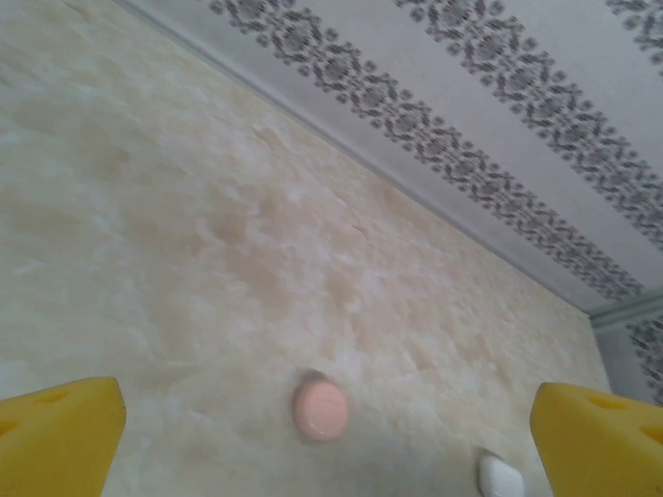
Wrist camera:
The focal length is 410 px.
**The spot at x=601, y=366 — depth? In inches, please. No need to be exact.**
30 in

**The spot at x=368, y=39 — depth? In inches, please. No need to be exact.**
18 in

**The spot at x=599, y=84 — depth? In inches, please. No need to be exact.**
19 in

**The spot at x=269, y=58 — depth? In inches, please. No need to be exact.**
20 in

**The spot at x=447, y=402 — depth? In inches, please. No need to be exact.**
18 in

